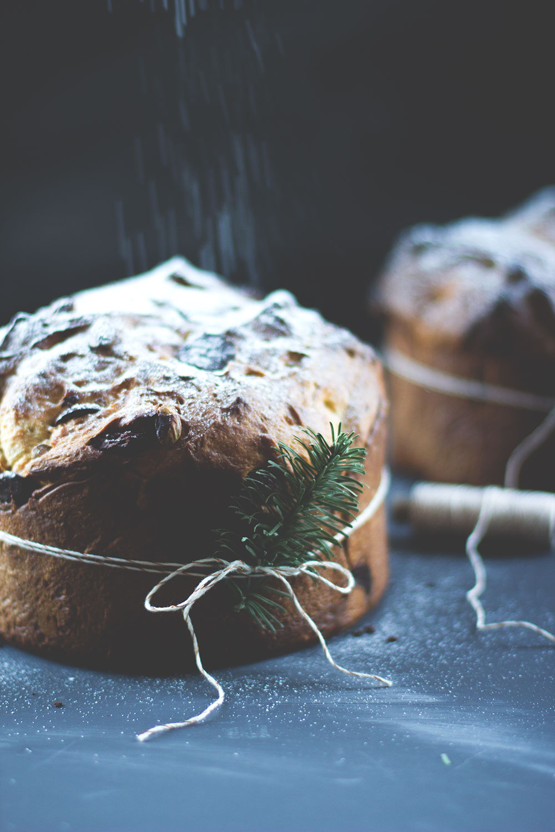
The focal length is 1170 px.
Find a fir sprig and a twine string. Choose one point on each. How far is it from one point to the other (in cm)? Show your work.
Fir sprig: at (291, 514), depth ≈ 43.7 cm
Twine string: at (260, 571), depth ≈ 44.1 cm
Gap across the image ≈ 2.5 cm
Depth gap = 44.1 - 43.7 = 0.4 cm
Straight-line distance = √(gap across the image² + depth gap²) = √(2.5² + 0.4²) = 2.5 cm
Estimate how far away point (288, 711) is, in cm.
42.2
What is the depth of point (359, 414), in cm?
48.4
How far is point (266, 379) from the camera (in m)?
0.464
